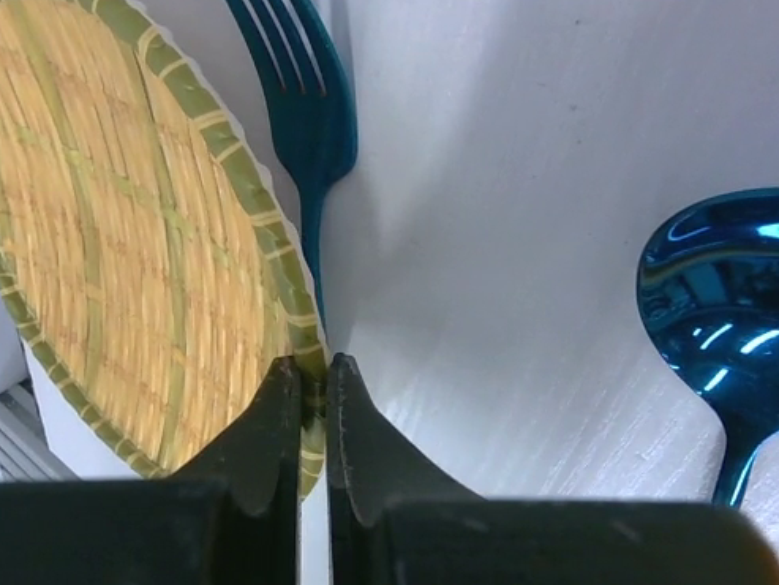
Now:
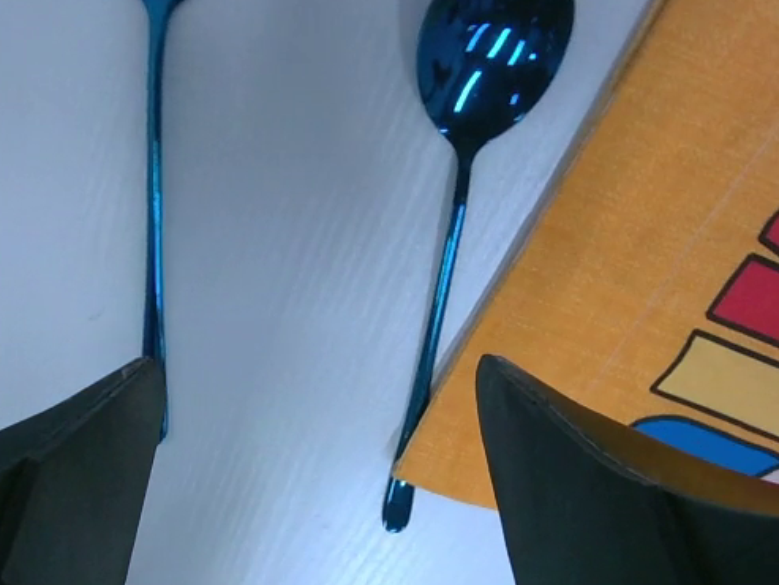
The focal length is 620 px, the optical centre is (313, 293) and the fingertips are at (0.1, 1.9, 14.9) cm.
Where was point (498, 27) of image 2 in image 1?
[750, 329]
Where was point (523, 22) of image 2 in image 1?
out of view
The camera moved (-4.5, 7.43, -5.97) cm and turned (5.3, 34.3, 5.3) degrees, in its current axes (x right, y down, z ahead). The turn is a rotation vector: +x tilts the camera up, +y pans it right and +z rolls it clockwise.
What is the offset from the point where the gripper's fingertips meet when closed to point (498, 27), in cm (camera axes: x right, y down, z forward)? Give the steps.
In image 1: (750, 329)
Lens distortion: small
Without the rotation = (750, 329) rotated by (-5.3, -34.3, -5.3) degrees = (327, 359)
Parallax in y = 359 - 27 = 332 px
Pixels from centre = 359 - 293 = 66 px
Depth = (focal length * move down - pixels from centre * move ahead) / parallax = (620 * 7.43 - 66 * (-5.97)) / 332 = (4606.6 - (-394.02)) / 332 = 5000.62 / 332 = 15.1 cm
Right of the camera = (x - centre x) * depth / focal length = (498 - 313) * 15.1 / 620 = 4.5 cm
Down from the camera = (y - centre y) * depth / focal length = (27 - 293) * 15.1 / 620 = -6.5 cm
Offset = (right, down, depth) - fingertips = (4.5, -6.5, 15.1) - (0.1, 1.9, 14.9) = (4.4, -8.4, 0.2) cm
Between the fingers? no
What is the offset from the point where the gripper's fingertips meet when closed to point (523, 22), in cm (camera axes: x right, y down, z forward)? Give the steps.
In image 1: out of view, so can't triangulate
Depth by eye ~ 15.1 cm
Right of the camera = (x - centre x) * depth / focal length = (523 - 313) * 15.1 / 620 = 5.1 cm
Down from the camera = (y - centre y) * depth / focal length = (22 - 293) * 15.1 / 620 = -6.6 cm
Offset = (right, down, depth) - fingertips = (5.1, -6.6, 15.1) - (0.1, 1.9, 14.9) = (5.0, -8.5, 0.2) cm
Between the fingers? no
